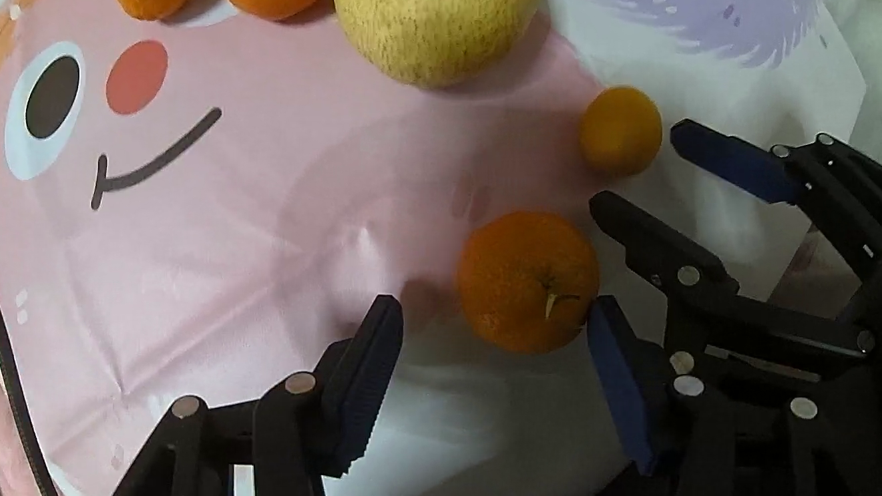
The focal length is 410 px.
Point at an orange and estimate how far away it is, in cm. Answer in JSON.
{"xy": [528, 280], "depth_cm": 11.0}
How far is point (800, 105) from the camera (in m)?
0.221
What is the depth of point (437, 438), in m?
0.130
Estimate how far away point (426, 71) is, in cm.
11.2
